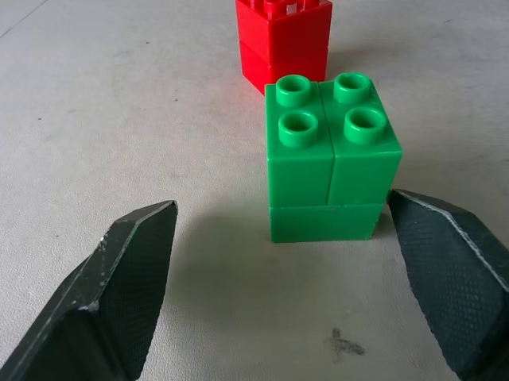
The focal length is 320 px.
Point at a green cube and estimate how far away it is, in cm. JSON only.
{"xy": [299, 146], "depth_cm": 7.7}
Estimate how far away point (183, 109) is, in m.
0.147
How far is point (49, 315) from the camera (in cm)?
5.6
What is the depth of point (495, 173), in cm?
10.8
